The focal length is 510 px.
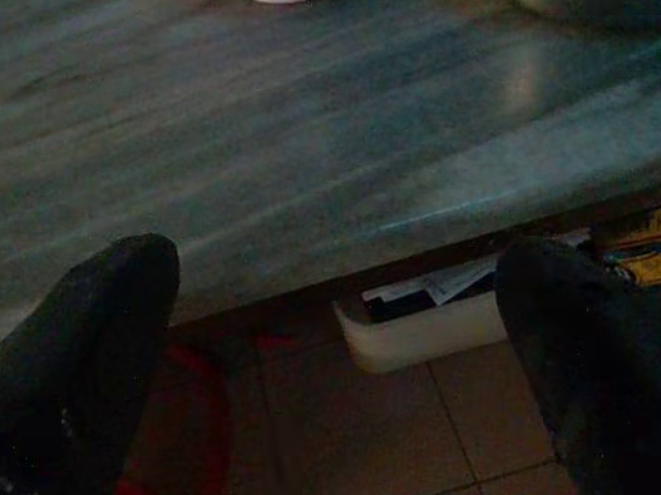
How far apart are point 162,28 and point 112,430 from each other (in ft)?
0.619

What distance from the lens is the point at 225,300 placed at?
0.459ft

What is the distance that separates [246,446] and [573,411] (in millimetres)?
781

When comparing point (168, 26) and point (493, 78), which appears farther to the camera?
point (168, 26)

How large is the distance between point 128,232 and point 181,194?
19mm

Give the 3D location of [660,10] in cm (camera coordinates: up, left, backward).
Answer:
(7.0, -9.7, -15.2)

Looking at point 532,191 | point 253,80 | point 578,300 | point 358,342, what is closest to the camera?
point 578,300

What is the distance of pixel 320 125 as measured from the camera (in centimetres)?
16.1

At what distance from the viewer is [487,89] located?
6.27 inches

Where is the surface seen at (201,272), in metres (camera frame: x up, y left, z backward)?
(-0.007, 0.035, -0.138)

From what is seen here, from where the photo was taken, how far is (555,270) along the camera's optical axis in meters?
0.084

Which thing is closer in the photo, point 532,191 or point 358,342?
point 532,191

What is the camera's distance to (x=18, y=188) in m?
0.166

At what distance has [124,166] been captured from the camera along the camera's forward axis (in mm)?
165

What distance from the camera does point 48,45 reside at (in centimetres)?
21.7

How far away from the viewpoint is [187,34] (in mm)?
205

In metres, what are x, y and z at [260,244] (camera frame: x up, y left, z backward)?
(0.001, 0.019, -0.138)

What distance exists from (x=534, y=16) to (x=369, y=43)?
0.190 ft

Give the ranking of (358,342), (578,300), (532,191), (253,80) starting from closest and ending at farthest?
(578,300)
(532,191)
(253,80)
(358,342)

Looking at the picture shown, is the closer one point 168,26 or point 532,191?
point 532,191

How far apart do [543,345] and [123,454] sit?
0.221 ft

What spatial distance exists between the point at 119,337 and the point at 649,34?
18.0 centimetres

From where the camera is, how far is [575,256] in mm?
88
